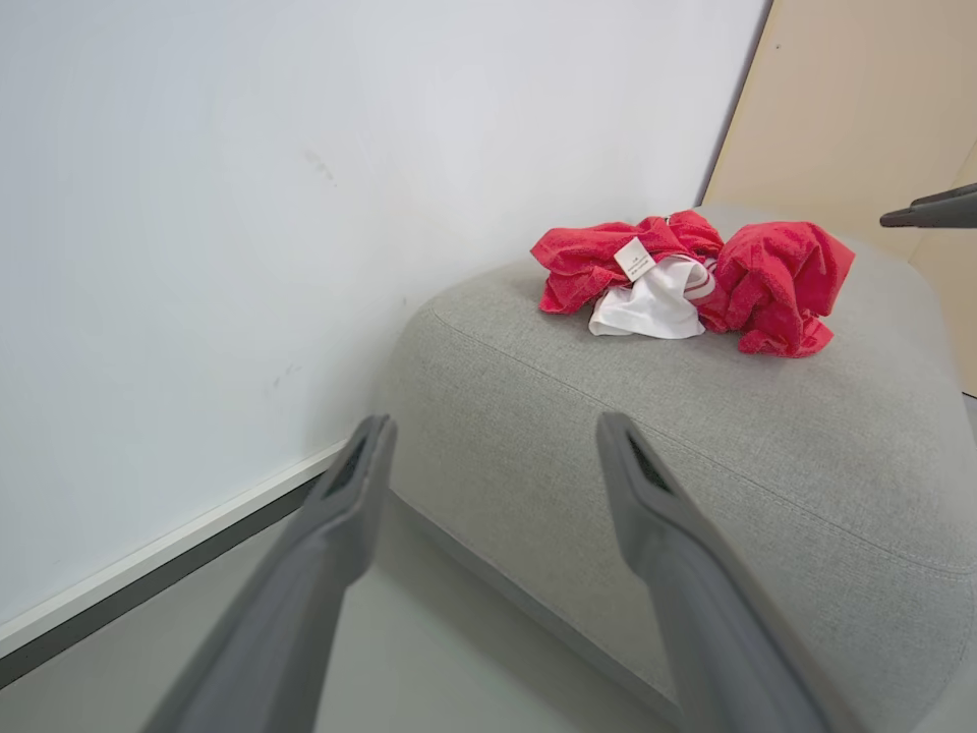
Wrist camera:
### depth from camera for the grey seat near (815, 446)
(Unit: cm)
37.3

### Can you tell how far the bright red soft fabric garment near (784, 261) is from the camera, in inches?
16.3

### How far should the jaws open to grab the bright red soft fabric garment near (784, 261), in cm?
11.2

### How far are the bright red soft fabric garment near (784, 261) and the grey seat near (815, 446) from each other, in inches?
6.2

